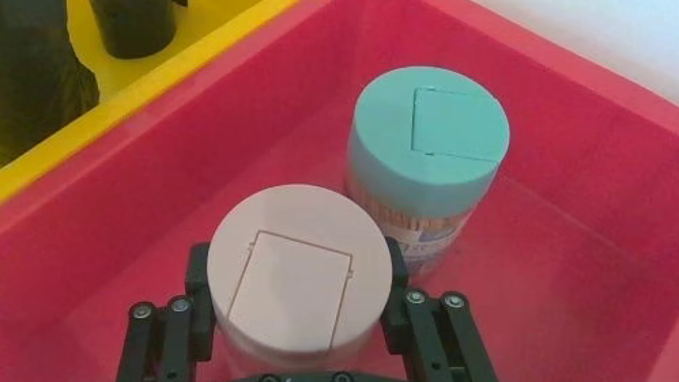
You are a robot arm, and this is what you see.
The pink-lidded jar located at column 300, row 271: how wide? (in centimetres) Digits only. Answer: 5.0
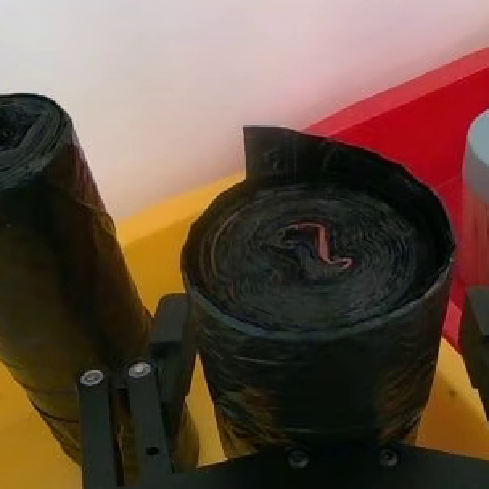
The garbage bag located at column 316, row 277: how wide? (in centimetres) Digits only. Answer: 4.4
